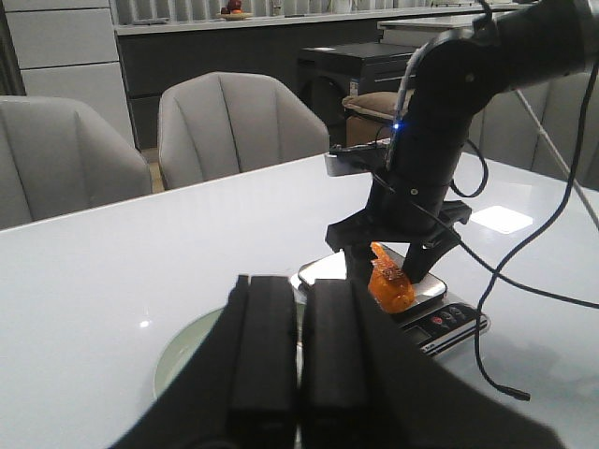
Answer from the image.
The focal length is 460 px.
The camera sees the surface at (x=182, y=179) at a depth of 1141 millimeters.
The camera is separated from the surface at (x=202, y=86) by 1257 millimeters.
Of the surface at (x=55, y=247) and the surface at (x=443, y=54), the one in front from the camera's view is the surface at (x=443, y=54).
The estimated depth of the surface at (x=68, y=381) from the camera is 468 millimeters.
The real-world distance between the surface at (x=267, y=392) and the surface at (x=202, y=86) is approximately 1260 millimeters.
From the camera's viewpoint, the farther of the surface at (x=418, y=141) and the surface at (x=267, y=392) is the surface at (x=418, y=141).
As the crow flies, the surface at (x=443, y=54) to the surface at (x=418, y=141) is 68 millimeters.
